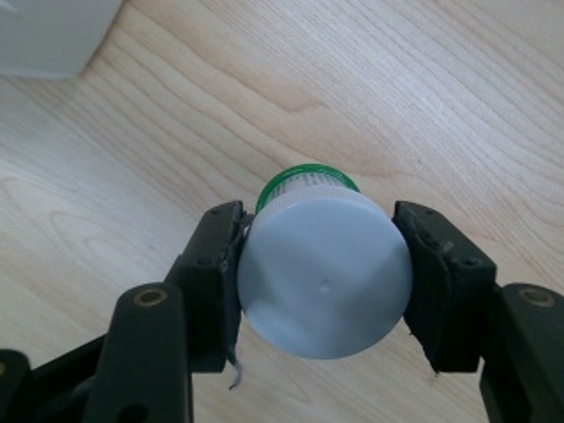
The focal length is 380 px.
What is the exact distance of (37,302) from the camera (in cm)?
21.3

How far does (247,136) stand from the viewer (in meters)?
0.184

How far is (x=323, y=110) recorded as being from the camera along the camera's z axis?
0.179 metres

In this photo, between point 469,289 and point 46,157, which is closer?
point 469,289

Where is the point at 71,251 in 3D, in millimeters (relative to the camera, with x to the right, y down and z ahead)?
(-112, 21, 204)

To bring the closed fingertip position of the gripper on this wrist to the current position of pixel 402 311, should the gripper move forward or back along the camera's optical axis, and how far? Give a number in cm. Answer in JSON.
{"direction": "back", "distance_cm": 2.5}

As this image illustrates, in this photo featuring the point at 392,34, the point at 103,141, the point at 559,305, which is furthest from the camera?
the point at 103,141

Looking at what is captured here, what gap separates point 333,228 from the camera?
84mm

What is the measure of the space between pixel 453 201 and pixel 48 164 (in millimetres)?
202

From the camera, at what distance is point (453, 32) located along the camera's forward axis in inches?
6.58

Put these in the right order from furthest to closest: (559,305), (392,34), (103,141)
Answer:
(103,141), (392,34), (559,305)

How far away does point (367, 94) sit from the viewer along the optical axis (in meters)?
0.176

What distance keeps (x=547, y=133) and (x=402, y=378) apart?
14.5 cm

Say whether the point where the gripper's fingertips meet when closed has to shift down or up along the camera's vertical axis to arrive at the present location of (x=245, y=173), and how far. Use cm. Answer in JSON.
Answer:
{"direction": "up", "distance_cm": 2.5}

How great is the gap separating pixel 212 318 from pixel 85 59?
0.483 ft

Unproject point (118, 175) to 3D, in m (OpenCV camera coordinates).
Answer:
(-0.081, -0.018, 0.192)

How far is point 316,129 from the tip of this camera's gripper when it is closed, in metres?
0.082

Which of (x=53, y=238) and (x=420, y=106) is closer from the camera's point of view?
(x=420, y=106)

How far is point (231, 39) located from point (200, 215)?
8.5cm

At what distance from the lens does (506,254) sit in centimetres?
19.0

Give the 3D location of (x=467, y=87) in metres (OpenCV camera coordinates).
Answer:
(0.085, -0.057, 0.172)

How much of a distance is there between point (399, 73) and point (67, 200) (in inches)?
6.87

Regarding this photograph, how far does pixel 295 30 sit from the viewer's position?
17.1 cm

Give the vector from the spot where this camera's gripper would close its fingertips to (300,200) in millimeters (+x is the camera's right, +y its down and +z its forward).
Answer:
(-7, -9, -28)

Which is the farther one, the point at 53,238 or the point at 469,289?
the point at 53,238

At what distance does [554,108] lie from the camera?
0.172m
